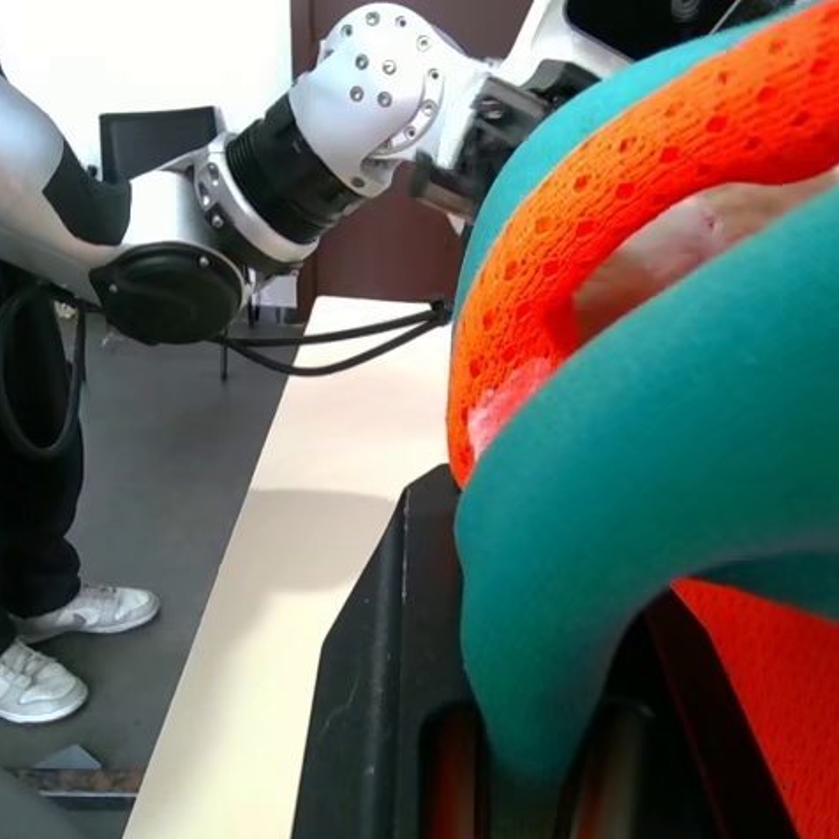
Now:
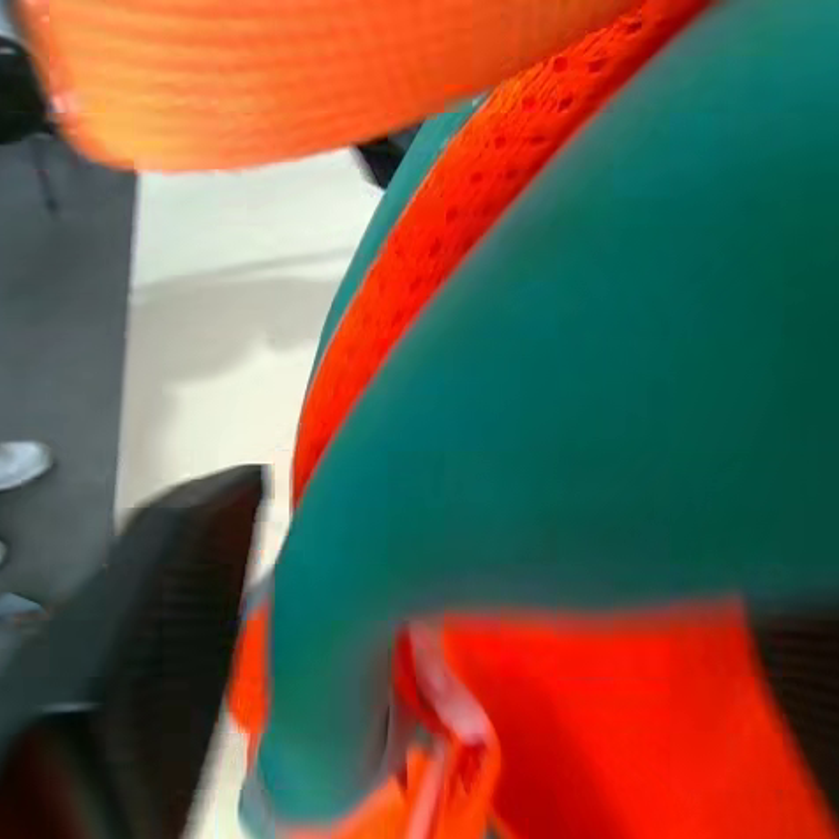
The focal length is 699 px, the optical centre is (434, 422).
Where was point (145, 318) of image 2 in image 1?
[257, 499]
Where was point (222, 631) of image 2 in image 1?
on the gripper
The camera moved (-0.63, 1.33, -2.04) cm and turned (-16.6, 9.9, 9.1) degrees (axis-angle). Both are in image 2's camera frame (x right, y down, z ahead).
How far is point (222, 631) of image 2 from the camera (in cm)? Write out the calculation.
Match in image 1: it moves with the camera, so can't triangulate
Depth ≈ 7.7 cm
